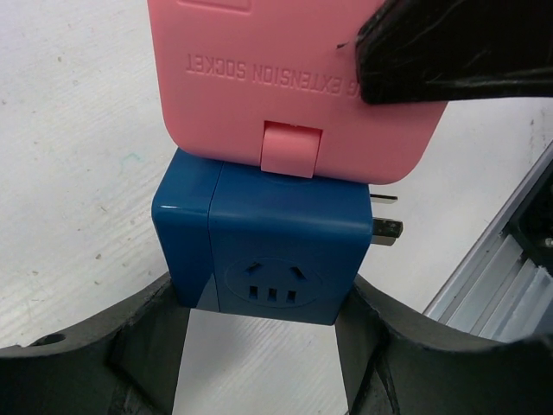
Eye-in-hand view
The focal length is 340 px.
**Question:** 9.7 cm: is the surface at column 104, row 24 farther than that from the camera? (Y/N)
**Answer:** Y.

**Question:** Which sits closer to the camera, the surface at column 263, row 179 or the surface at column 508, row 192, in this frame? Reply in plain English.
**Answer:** The surface at column 263, row 179 is closer to the camera.

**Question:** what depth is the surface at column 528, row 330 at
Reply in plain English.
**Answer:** Depth: 29.7 cm.

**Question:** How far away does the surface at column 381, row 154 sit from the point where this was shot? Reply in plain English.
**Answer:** The surface at column 381, row 154 sits about 8.3 cm away.

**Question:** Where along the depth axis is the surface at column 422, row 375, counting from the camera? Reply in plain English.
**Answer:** Maybe 5.9 cm.

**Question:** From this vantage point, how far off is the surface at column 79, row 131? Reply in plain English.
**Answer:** Roughly 21.5 cm.

